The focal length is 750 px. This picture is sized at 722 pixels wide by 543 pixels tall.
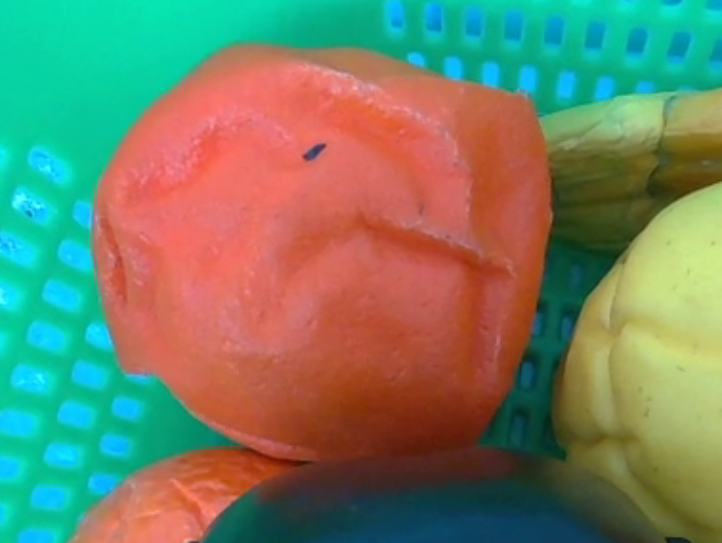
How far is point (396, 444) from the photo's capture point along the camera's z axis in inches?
4.14

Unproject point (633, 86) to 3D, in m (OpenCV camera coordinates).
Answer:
(0.051, -0.035, 0.138)

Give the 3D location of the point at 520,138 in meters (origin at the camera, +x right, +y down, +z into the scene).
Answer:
(0.023, -0.019, 0.108)

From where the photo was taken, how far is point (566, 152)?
0.125 metres

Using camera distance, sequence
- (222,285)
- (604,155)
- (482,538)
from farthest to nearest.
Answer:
1. (604,155)
2. (222,285)
3. (482,538)

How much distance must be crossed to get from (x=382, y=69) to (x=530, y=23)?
0.042 m

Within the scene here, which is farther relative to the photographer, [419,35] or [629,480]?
[419,35]

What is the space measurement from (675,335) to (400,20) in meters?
0.076

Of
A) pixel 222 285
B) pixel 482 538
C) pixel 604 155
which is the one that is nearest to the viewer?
pixel 482 538

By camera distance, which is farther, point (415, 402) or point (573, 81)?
point (573, 81)

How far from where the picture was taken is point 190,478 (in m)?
0.111

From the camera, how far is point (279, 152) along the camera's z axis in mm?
102

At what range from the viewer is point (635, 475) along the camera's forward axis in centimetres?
10.1

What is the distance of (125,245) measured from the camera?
0.106 metres

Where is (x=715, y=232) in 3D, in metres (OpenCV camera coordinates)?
(0.048, -0.005, 0.098)

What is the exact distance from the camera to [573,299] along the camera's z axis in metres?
0.154

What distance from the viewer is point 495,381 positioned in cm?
10.4

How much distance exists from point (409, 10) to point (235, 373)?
74mm

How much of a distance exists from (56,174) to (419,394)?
0.221 feet

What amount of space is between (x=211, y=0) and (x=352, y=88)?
0.036m

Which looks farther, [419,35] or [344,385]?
[419,35]

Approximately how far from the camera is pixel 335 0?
0.430 feet
